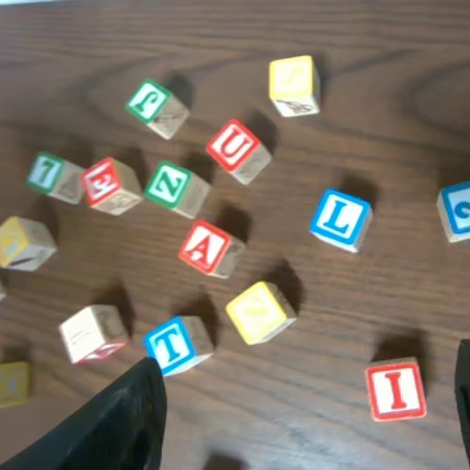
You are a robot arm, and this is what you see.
How far does the TCP still need to travel forward to reach the level of the red-lettered cube near (393,376)?
~114 millimetres
Check whether the red-lettered cube near (393,376) lies right of the TCP. Return a boolean.
true
